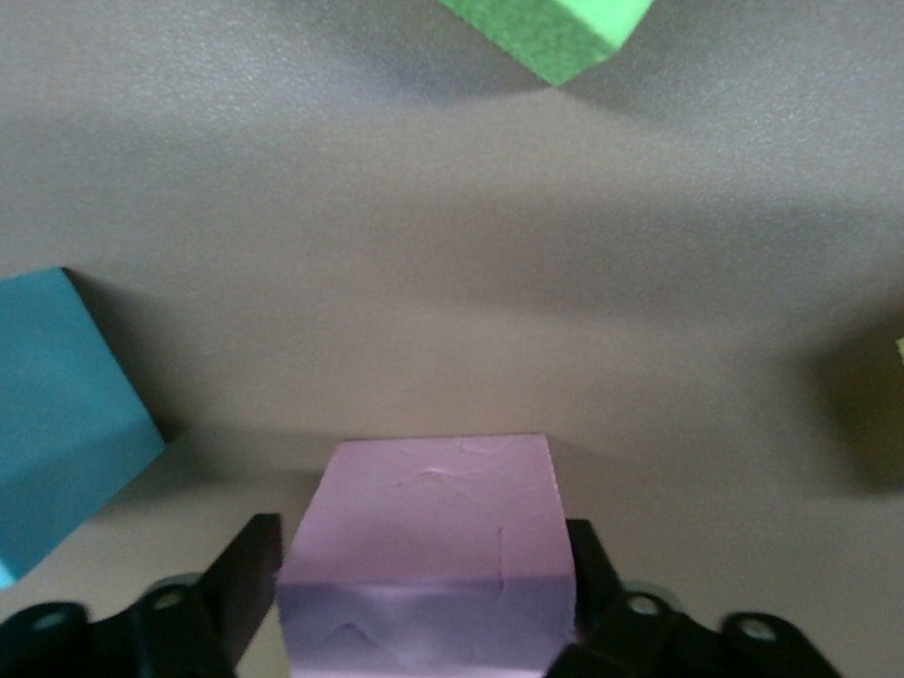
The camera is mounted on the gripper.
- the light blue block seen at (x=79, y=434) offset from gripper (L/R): left 3.4 inches
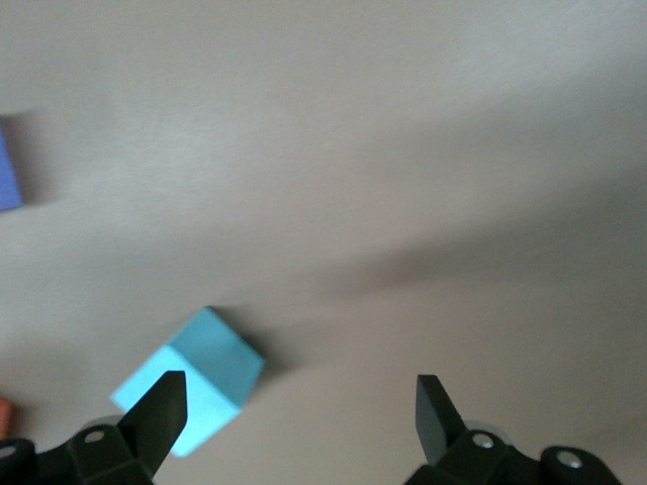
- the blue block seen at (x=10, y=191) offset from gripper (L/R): left 8.3 inches
